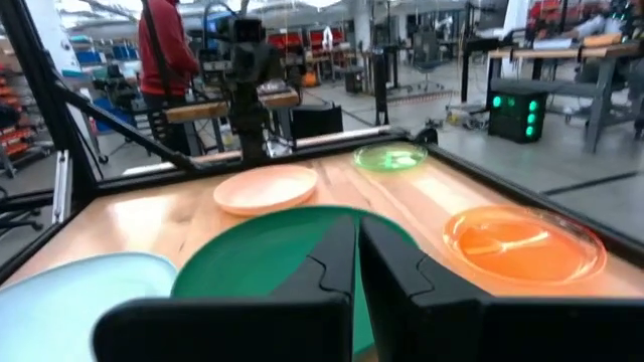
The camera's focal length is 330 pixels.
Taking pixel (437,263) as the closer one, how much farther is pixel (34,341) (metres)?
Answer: 0.24 m.
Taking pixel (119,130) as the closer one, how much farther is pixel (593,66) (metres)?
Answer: 2.65 m.
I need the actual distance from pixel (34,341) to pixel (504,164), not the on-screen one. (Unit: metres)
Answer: 3.32 m.
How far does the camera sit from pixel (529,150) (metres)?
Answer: 3.24 m.
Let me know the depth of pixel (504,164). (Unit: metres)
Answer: 2.98 m.
